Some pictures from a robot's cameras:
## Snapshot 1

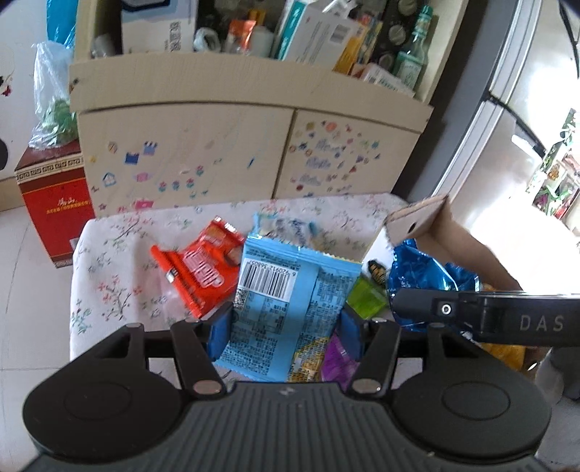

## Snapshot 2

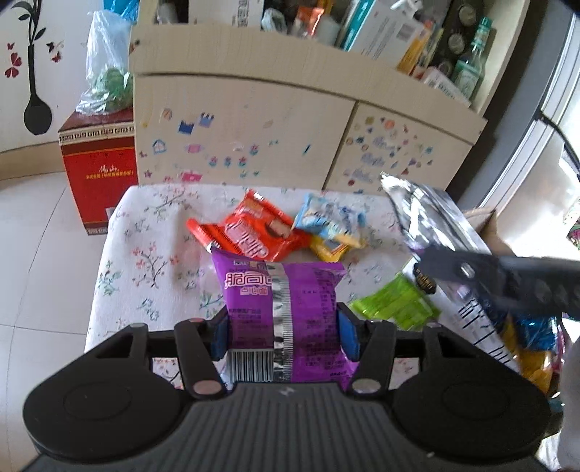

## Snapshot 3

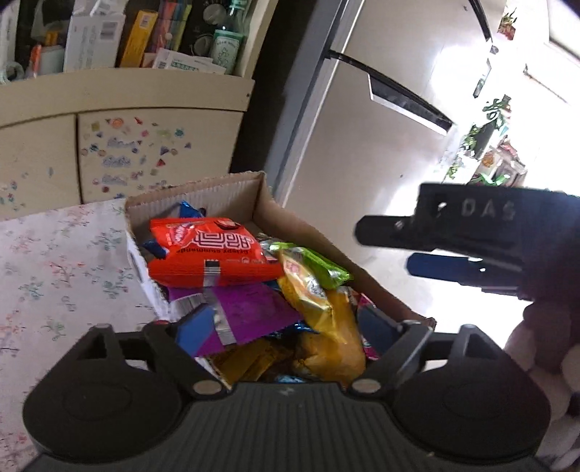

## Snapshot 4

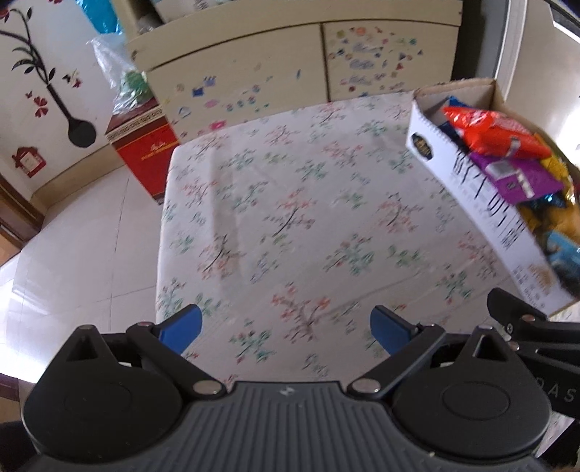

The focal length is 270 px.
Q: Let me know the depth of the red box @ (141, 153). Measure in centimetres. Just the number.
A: 58.2
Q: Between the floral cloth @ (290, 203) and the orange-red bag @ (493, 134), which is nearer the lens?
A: orange-red bag
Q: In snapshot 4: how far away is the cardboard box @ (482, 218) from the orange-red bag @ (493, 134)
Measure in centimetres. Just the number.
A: 9.1
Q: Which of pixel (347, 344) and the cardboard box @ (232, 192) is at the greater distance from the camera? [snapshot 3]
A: cardboard box @ (232, 192)
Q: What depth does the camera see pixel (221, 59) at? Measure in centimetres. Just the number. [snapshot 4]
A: 31.1
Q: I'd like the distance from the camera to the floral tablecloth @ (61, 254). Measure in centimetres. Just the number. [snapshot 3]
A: 25.0
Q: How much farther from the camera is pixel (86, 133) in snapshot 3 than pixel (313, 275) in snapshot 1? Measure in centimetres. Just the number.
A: 13.2
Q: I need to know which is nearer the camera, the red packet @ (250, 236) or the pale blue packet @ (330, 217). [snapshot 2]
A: red packet
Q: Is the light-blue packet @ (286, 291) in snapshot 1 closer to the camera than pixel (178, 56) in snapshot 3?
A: yes
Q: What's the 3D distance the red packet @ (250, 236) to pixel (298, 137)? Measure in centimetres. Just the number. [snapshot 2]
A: 15.3
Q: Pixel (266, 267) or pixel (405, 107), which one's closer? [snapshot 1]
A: pixel (266, 267)
